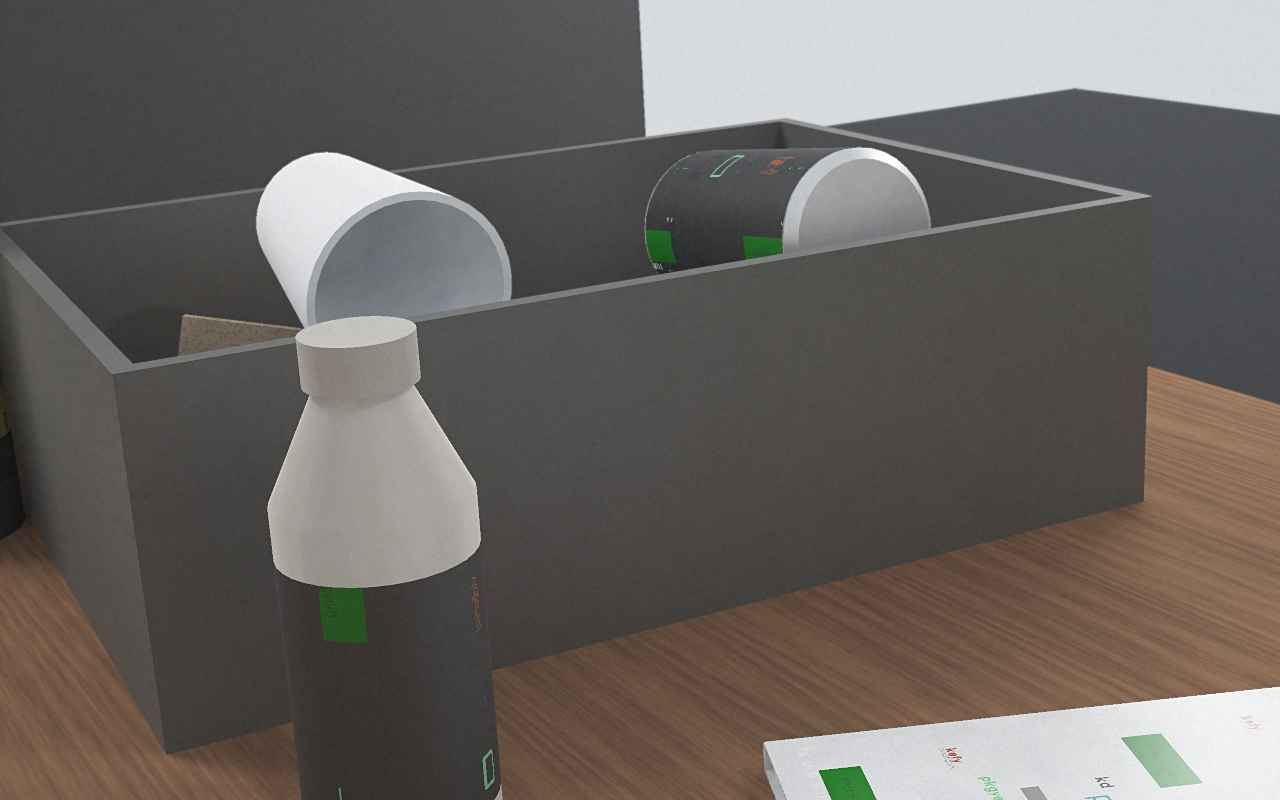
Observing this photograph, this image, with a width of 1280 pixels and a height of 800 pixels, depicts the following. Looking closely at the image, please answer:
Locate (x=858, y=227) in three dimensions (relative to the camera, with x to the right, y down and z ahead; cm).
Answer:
(8.2, -6.4, 69.5)

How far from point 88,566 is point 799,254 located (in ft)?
0.870

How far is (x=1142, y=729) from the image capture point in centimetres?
52.5

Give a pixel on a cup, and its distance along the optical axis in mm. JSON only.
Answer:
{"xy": [380, 248], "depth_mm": 739}

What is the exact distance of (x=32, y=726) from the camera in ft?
1.920

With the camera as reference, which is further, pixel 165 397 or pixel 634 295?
pixel 634 295

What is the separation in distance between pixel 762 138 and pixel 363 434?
47.8 centimetres

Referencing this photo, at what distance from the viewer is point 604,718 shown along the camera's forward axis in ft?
1.870

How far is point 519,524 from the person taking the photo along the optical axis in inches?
23.55

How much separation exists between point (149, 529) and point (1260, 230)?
4249 millimetres

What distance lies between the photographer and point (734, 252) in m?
0.720

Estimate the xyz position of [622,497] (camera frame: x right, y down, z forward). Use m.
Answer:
(-0.006, 0.032, 0.613)

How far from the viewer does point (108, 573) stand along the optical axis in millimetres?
600

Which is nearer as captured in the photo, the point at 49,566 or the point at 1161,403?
the point at 49,566

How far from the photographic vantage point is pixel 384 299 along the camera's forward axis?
2.358 feet

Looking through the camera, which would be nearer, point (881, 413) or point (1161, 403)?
point (881, 413)

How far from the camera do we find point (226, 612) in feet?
1.836

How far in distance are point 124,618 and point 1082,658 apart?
0.996 ft
